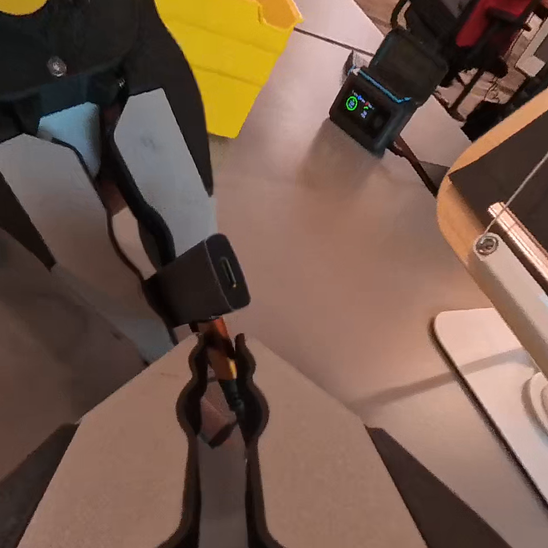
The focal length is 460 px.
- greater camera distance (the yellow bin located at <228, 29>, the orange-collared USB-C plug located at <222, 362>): yellow bin
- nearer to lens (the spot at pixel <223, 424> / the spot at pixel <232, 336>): spot at pixel <223, 424>
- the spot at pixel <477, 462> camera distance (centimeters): 29.8
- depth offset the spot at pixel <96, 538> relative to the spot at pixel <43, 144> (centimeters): -9.8
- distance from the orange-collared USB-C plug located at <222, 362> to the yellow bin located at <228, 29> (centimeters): 30.4
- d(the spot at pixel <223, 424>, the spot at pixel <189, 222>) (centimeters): 8.1
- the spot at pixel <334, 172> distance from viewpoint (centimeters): 49.8
